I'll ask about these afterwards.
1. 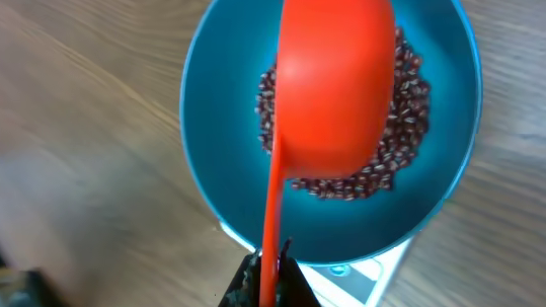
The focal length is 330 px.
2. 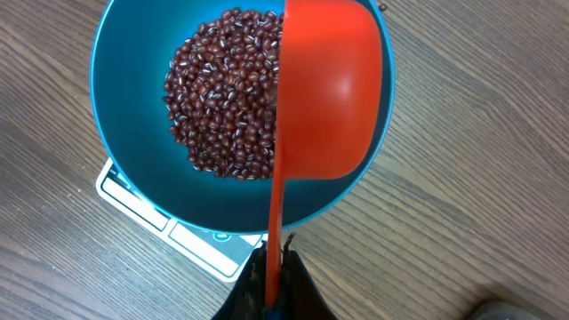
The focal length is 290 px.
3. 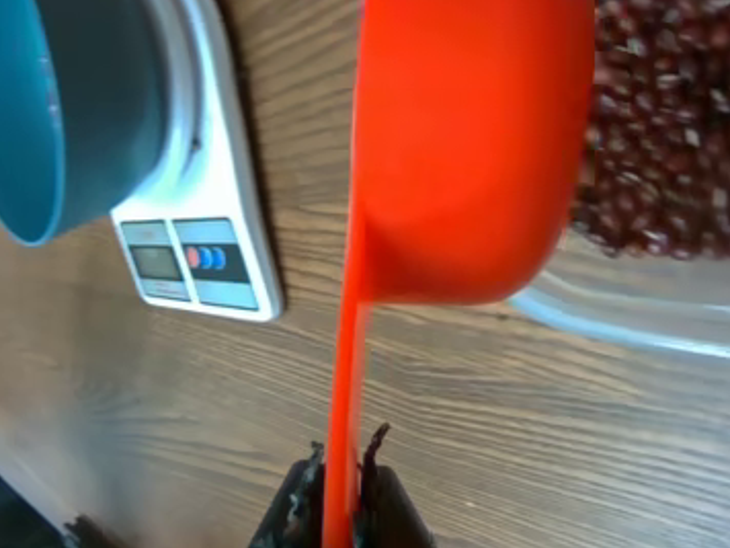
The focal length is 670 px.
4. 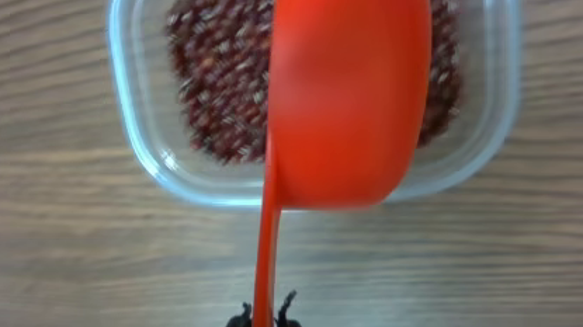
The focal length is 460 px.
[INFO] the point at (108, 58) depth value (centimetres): 27
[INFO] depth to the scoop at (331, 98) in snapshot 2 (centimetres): 9
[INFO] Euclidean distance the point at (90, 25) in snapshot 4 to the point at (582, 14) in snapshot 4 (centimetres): 26
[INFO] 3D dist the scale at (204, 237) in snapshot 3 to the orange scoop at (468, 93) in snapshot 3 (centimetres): 31
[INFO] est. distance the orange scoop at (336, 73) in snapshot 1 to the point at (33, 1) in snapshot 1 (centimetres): 64
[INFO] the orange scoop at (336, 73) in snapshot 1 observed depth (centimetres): 9
